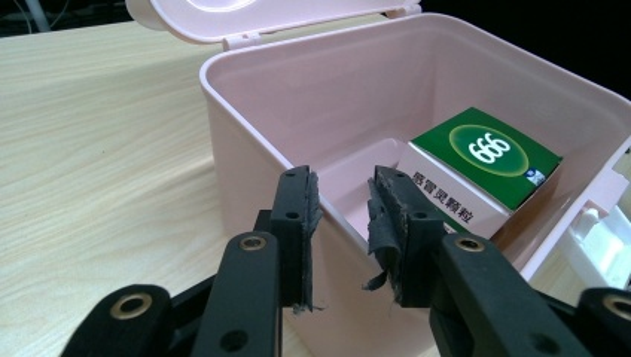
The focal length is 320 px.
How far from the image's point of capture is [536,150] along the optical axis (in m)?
0.23

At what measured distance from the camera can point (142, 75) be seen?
35.7 cm

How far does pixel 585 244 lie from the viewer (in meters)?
0.14

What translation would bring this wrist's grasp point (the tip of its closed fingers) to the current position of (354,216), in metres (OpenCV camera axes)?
(0.022, 0.024, 0.145)

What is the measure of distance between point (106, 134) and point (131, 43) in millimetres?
178

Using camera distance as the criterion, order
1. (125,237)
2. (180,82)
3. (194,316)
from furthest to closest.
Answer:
(180,82) → (125,237) → (194,316)

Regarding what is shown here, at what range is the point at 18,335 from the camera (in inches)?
6.82

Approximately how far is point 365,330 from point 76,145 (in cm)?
28.6

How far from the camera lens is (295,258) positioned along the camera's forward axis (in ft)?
0.25

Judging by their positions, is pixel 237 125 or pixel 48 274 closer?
pixel 237 125

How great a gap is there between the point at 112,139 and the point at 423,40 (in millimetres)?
281

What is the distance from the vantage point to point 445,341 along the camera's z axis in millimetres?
66

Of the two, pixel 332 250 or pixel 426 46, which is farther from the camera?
pixel 426 46

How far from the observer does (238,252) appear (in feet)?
0.22

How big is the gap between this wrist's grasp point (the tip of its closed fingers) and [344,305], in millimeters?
39

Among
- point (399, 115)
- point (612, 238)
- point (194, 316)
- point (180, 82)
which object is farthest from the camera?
point (180, 82)

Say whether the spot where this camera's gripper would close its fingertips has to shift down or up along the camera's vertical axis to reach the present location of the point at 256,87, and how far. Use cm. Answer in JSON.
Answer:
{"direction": "up", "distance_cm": 5.9}

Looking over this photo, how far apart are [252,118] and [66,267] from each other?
5.93 inches

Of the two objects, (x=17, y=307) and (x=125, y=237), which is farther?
(x=125, y=237)

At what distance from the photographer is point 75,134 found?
0.921ft

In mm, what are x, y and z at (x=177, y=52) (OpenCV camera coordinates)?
(-171, -157, 403)

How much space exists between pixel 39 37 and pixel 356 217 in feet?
1.40

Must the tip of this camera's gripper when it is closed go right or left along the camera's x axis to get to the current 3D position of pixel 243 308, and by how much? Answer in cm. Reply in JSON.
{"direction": "left", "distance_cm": 2.2}

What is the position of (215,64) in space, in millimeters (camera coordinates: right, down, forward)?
(-48, -55, 157)

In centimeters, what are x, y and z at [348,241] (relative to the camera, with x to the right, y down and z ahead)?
(1.0, 1.8, 9.0)

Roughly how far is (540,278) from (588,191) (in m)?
0.15

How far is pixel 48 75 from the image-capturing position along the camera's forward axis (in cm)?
33.3
